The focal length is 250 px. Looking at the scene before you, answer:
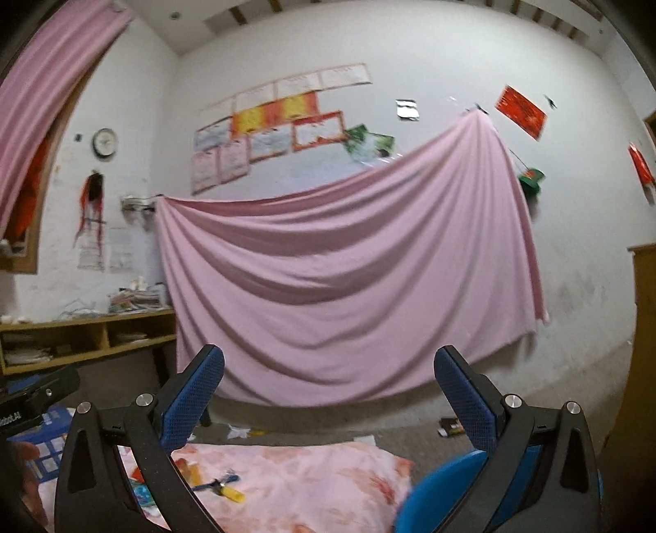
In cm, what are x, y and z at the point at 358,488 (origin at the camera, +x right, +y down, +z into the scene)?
(3.9, 24.7, 20.9)

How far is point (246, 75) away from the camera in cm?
126.1

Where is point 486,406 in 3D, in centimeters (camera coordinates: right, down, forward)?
(5.2, 4.3, 6.0)

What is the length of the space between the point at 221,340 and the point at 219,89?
5.333 ft

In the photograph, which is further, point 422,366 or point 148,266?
point 148,266

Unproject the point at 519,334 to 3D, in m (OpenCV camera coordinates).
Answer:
(0.843, 0.267, 0.831)

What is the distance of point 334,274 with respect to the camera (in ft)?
3.40

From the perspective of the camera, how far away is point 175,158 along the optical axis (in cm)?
132.0

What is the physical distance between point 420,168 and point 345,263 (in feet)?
1.79

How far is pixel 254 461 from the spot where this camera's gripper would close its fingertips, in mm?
295

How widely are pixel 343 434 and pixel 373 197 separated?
1.11m

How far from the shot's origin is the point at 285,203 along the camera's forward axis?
1.09 m

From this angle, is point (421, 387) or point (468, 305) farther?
point (421, 387)

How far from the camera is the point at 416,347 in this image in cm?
93.3

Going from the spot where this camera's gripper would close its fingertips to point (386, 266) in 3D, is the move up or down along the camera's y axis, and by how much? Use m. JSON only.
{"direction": "up", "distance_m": 0.064}

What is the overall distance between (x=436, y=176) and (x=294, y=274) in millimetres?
768

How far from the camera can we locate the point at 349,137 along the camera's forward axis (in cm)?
111.4

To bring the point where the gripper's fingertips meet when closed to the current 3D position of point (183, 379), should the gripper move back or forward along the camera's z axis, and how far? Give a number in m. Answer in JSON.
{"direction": "back", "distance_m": 0.053}

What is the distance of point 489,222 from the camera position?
909 mm

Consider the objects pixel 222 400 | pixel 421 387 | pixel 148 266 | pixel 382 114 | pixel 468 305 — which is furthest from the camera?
pixel 148 266

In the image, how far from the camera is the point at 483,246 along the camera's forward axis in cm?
91.3

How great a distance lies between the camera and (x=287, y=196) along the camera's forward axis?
3.593 ft

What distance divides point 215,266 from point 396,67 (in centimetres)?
152.2

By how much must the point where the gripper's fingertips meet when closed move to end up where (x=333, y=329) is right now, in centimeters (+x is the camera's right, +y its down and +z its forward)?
(3.2, 19.6, 89.8)

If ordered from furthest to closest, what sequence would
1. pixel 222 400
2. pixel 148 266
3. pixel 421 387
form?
pixel 148 266, pixel 222 400, pixel 421 387

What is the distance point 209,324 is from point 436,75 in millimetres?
1847

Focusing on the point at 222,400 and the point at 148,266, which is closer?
the point at 222,400
